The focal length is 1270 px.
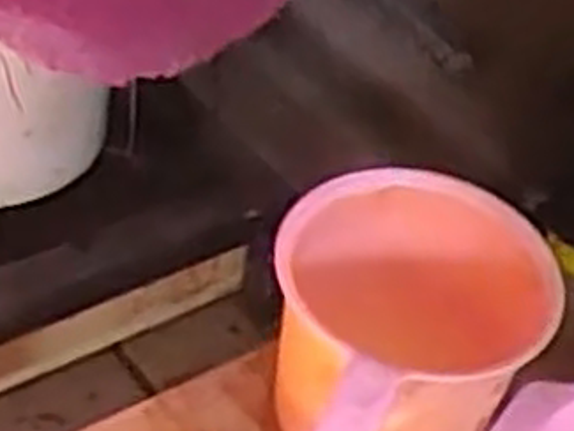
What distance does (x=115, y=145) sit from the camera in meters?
0.938

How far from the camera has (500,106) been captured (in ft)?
3.758

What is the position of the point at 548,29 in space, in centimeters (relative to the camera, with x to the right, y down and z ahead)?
(22.4, -16.0, 111.0)

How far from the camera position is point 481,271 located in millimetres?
662

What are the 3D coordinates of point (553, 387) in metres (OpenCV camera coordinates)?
(0.149, 0.097, 0.713)

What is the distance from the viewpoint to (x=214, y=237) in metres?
0.891

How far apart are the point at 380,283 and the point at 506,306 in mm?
70

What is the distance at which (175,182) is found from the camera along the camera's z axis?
931 mm

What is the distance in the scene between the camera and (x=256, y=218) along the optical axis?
3.011 ft

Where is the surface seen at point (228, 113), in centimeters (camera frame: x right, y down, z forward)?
(-5.5, -9.5, 119.4)

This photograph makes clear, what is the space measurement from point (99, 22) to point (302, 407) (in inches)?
8.85

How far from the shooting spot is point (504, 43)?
3.767ft

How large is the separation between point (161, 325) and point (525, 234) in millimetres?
441

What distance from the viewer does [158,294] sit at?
3.128 ft

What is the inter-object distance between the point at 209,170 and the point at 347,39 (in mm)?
273

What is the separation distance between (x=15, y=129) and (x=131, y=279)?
12.9 centimetres

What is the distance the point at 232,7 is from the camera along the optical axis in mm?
710
